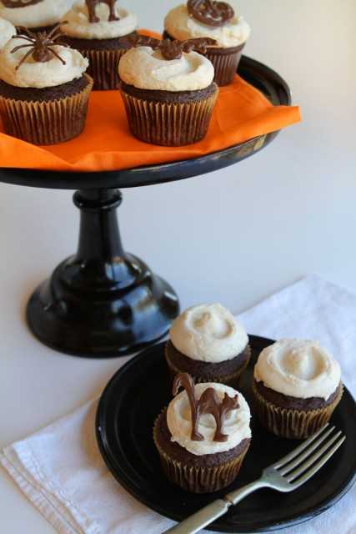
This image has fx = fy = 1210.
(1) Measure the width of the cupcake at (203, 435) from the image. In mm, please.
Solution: ~71 millimeters
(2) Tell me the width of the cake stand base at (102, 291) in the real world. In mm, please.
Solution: ~132 millimeters
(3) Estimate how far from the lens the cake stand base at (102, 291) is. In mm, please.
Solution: ~965 millimeters
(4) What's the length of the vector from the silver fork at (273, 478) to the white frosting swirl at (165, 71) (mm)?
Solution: ~293 millimeters
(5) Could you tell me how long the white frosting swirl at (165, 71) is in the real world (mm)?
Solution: ~68 millimeters
